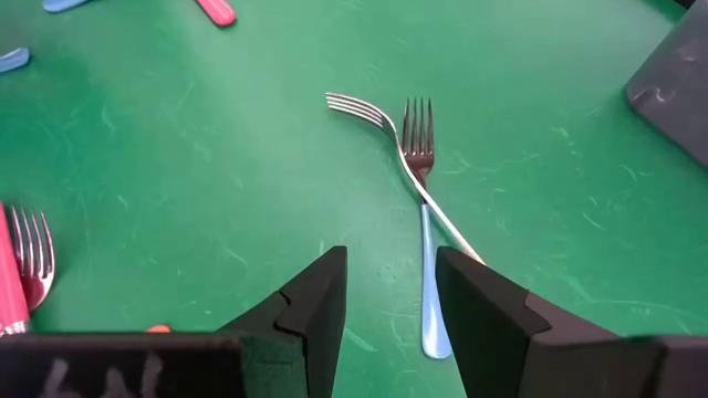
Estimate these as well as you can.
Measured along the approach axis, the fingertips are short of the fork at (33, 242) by 11.6 centimetres.
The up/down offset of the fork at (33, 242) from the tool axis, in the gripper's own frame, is 5.4 centimetres down.
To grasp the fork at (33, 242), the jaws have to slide left.
